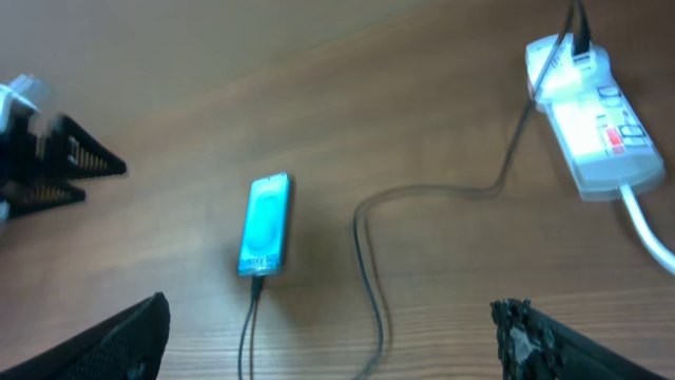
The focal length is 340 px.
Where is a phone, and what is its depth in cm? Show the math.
Pixel: (264, 239)
Edges: (258, 275), (274, 175)
Size in the image = √((274 - 258)² + (275 - 175)²) = 101 px
Physical size ≈ 14.9 cm
Distance from the camera = focal length × physical size / size in the image = 340 × 14.9 / 101 = 50.2 cm
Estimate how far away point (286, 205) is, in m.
0.480
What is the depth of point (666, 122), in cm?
33.3
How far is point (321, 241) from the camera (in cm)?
43.3
